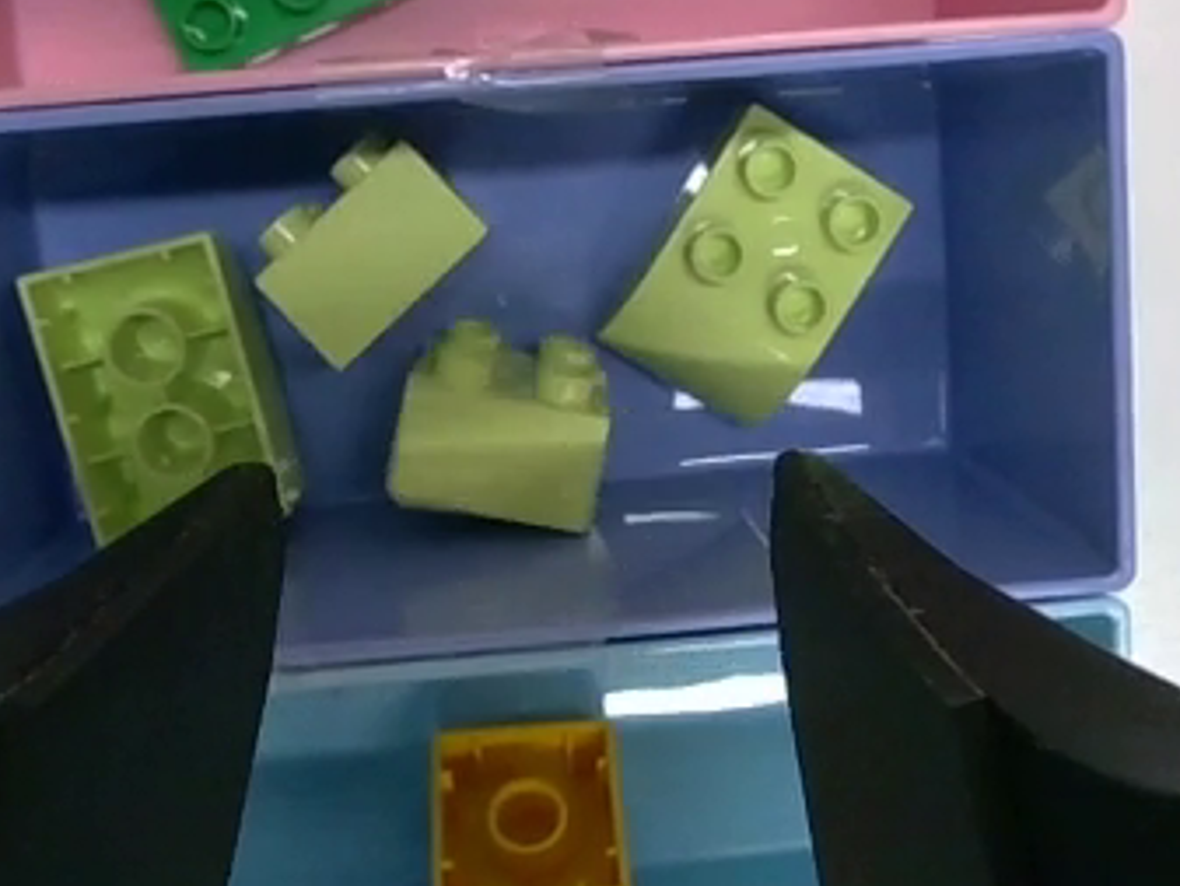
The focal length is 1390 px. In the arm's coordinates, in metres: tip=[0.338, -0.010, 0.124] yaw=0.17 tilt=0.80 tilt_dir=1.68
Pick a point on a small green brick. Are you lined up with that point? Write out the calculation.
Small green brick: at (789, 229)
Where the gripper would land if lowered straight down: (518, 405)
Offset right in the image ~ 0.044 m
Offset up in the image ~ 0.027 m
Image right, in the arm's axes = (cos(yaw), sin(yaw)) = (cos(0.17), sin(0.17)) = (0.986, 0.169)
Image up, in the arm's axes = (-sin(yaw), cos(yaw)) = (-0.169, 0.986)
Move = offset right * image right + offset up * image up = 0.044 * (0.986, 0.169) + 0.027 * (-0.169, 0.986) = (0.039, 0.034) m
Goal = tip + move = (0.338, -0.010) + (0.039, 0.034) = (0.377, 0.024) m
Distance to move = sqrt(0.039**2 + 0.034**2) = 0.052 m
Lined up (within 0.02 m)? 0.052 >= 0.02, so no
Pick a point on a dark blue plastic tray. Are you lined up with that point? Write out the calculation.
Dark blue plastic tray: at (968, 390)
Where the gripper would land if lowered straight down: (518, 405)
Offset right in the image ~ 0.078 m
Offset up in the image ~ -0.002 m
Image right, in the arm's axes = (cos(yaw), sin(yaw)) = (cos(0.17), sin(0.17)) = (0.986, 0.169)
Image up, in the arm's axes = (-sin(yaw), cos(yaw)) = (-0.169, 0.986)
Move = offset right * image right + offset up * image up = 0.078 * (0.986, 0.169) + (-0.002) * (-0.169, 0.986) = (0.077, 0.011) m
Goal = tip + move = (0.338, -0.010) + (0.077, 0.011) = (0.415, 0.001) m
Distance to move = sqrt(0.077**2 + 0.011**2) = 0.078 m
Lined up (within 0.02 m)? 0.078 >= 0.02, so no
